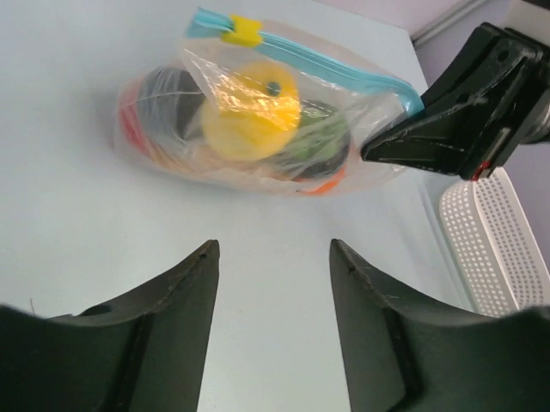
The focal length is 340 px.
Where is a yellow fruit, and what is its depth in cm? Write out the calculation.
Position in the image: (251, 119)
Edge pixels: (203, 129), (298, 97)
Apparent size = √((298 − 203)² + (129 − 97)²) = 100 px
Actual size ≈ 7.0 cm
Depth = focal length × actual size ÷ apparent size = 340 × 7.0 ÷ 100 = 23.8 cm
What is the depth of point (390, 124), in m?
0.259
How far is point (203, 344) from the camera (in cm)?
11.8
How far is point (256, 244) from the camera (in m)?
0.388
